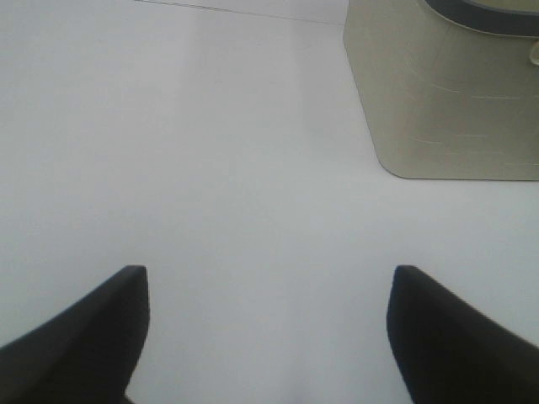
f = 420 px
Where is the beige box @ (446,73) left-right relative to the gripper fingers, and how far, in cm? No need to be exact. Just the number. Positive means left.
-15
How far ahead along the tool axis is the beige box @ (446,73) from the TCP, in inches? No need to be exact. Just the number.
10
